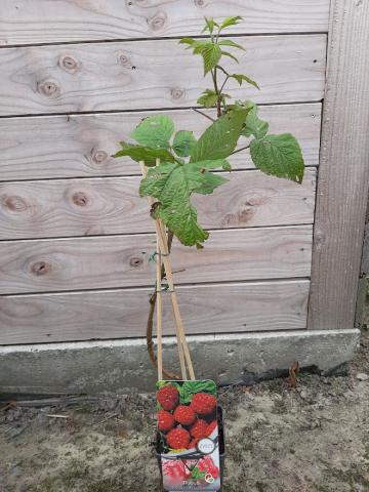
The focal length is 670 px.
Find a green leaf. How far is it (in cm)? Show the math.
Pixel: (179, 196)
Edge pixels: (175, 163), (187, 245)
Apparent span = √((187 - 175)² + (245 - 163)²) = 83 px
True span ≈ 13.0 cm
Depth = focal length · true span / apparent span = 670 · 13.0 / 83 = 104.9 cm
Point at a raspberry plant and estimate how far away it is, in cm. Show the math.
Pixel: (207, 149)
Edge pixels: (149, 352), (238, 16)
Apparent span = √((238 - 149)² + (352 - 16)²) = 348 px
True span ≈ 57.4 cm
Depth = focal length · true span / apparent span = 670 · 57.4 / 348 = 110.5 cm
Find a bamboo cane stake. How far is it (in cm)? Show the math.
Pixel: (172, 291)
Edge pixels: (141, 162), (191, 377)
Apparent span = √((191 - 141)² + (377 - 162)²) = 221 px
True span ≈ 45.3 cm
Depth = focal length · true span / apparent span = 670 · 45.3 / 221 = 137.3 cm
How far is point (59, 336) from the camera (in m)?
1.793
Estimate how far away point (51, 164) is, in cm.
160.8
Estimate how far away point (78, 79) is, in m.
1.537
